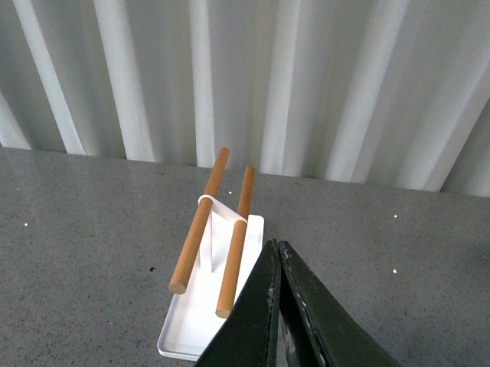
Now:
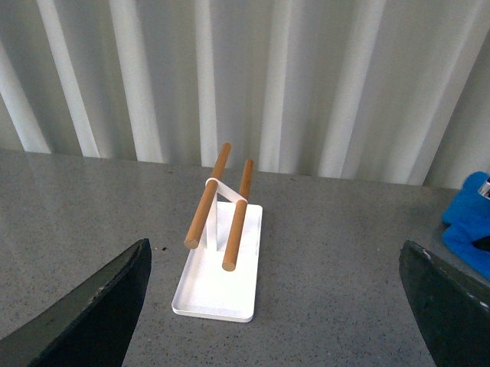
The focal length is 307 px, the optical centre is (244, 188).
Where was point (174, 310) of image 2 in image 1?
[160, 352]
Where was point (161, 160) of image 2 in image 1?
[153, 159]
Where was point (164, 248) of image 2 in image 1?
[151, 269]
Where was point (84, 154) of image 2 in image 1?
[68, 151]
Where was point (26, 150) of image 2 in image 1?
[3, 145]
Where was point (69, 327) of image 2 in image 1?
on the gripper
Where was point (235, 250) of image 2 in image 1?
[231, 291]
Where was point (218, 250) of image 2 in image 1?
[213, 271]
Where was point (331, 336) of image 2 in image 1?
out of view
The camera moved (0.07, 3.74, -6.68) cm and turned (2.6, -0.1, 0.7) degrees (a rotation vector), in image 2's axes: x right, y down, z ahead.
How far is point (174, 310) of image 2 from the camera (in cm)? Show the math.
Same point in image 1: (160, 352)
Lens distortion: small
Without the rotation = (160, 352) rotated by (-2.6, 0.1, -0.7) degrees = (161, 371)
Disparity in y = 371 - 310 = 61 px
Pixels from centre = 371 - 188 = 183 px
Depth = (focal length × move down - pixels from centre × move ahead) / disparity = (307 × 3.74 - 183 × (-6.68)) / 61 = (1148.18 - (-1222.44)) / 61 = 2370.62 / 61 = 38.9 cm
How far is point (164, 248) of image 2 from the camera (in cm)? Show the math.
Same point in image 1: (151, 269)
Lens distortion: small
Without the rotation = (151, 269) rotated by (-2.6, 0.1, -0.7) degrees = (151, 285)
Disparity in y = 285 - 248 = 37 px
Pixels from centre = 285 - 188 = 97 px
Depth = (focal length × move down - pixels from centre × move ahead) / disparity = (307 × 3.74 - 97 × (-6.68)) / 37 = (1148.18 - (-647.96)) / 37 = 1796.14 / 37 = 48.5 cm
